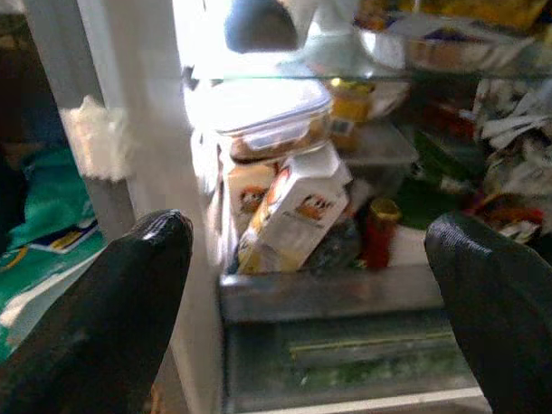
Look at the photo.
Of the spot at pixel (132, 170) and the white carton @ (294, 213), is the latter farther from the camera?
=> yes
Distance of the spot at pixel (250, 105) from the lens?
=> around 38.5 cm
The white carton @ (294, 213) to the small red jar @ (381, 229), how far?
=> around 11.7 cm
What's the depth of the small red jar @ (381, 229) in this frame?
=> around 45.3 cm
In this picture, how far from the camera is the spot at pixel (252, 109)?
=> around 38.4 cm
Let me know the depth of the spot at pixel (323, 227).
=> around 42.8 cm
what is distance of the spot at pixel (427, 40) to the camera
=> around 30.2 cm
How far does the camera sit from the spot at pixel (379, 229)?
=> around 45.4 cm
